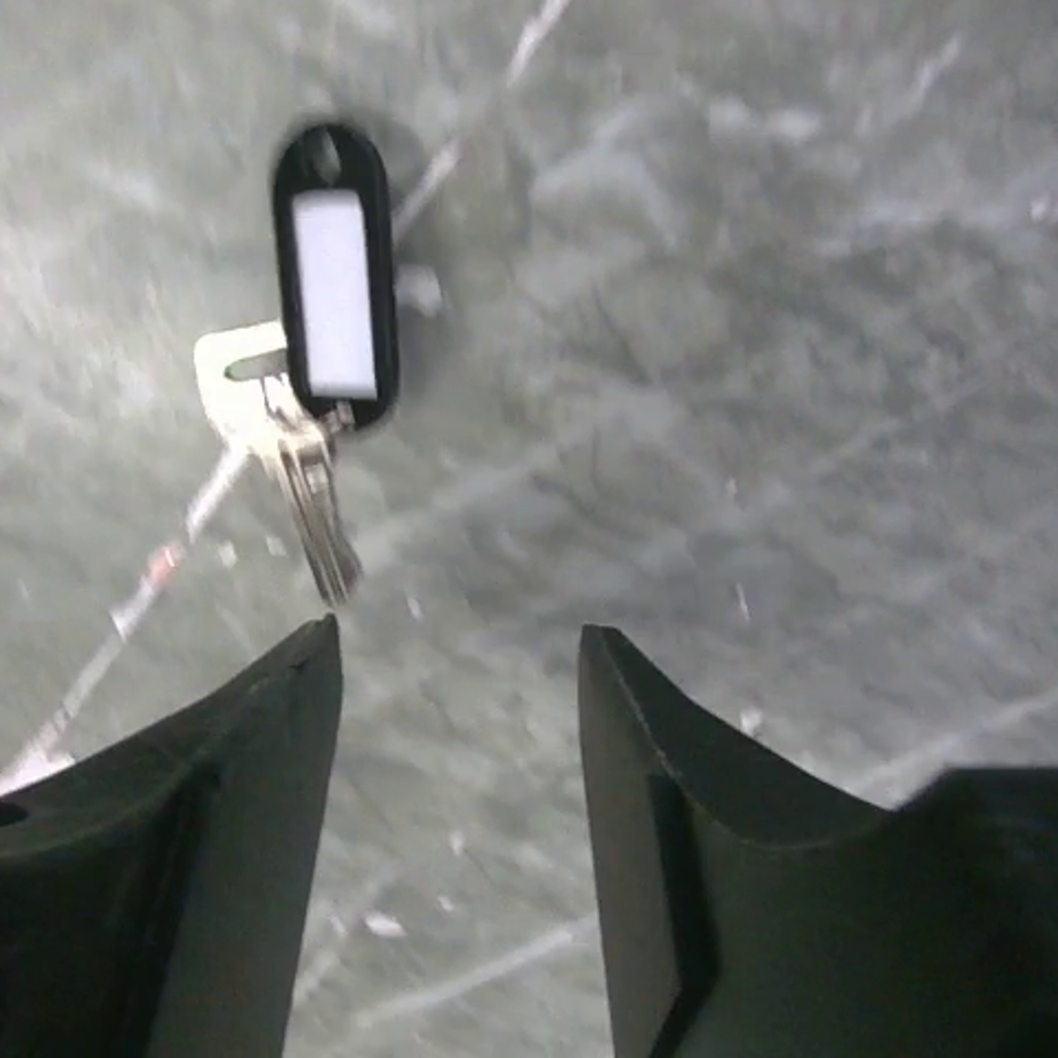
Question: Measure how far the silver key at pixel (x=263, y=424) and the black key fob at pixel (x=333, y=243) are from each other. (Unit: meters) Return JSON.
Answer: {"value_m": 0.036}

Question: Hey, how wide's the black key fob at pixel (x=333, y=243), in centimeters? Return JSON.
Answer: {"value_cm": 1.8}

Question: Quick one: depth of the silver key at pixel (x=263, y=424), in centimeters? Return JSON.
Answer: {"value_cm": 16.8}

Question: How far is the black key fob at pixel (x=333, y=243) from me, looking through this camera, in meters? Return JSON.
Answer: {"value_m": 0.149}

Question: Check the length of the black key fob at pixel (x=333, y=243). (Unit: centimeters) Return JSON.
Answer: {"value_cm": 4.7}

